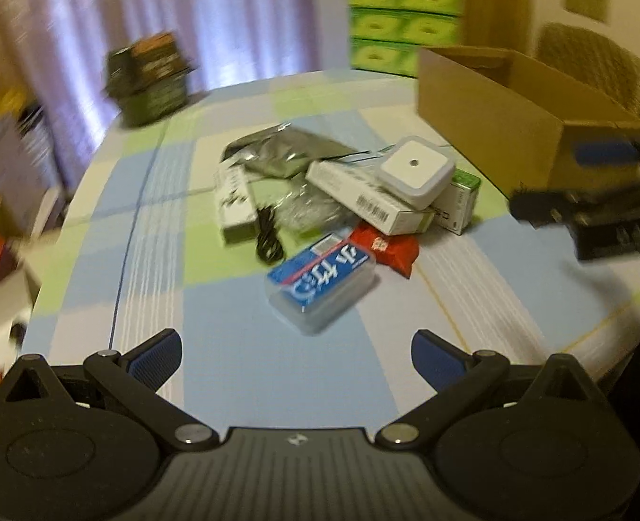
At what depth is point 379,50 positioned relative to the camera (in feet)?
2.382

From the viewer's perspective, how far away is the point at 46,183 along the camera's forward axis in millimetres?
1171

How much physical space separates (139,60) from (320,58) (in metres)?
1.168

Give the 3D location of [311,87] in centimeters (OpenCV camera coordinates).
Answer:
(-1.5, -37.3, 70.1)

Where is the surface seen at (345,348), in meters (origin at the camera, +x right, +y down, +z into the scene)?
(0.020, 0.068, 0.266)

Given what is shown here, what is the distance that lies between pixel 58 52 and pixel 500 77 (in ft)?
5.527

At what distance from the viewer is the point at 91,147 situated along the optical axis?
4.629ft

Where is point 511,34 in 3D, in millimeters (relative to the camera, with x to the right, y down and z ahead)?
(634, -716, 844)

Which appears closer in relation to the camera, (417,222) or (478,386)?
(478,386)

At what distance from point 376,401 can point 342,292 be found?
9.2cm

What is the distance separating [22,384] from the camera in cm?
6.3

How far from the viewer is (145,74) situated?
0.549 m

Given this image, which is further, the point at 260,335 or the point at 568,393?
the point at 260,335

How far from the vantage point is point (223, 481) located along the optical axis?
0.158 ft

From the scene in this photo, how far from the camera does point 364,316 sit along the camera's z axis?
0.287m

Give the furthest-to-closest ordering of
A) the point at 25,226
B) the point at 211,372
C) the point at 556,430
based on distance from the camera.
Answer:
the point at 25,226 > the point at 211,372 > the point at 556,430

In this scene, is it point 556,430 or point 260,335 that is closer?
point 556,430

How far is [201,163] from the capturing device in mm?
492

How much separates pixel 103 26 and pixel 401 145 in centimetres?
151.0

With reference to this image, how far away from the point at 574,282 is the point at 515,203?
0.200 m

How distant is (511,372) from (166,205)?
1.419ft

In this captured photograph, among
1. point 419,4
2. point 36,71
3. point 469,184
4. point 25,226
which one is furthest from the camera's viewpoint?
point 36,71

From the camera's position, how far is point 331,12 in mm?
1181
